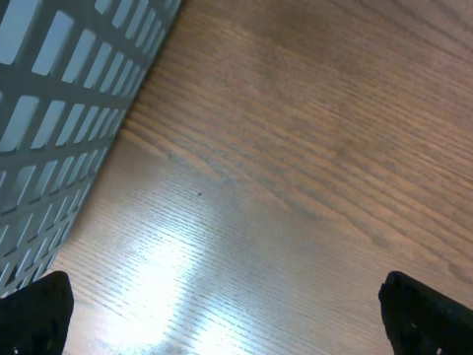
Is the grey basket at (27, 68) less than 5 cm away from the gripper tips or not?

no

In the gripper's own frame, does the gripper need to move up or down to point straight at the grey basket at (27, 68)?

up

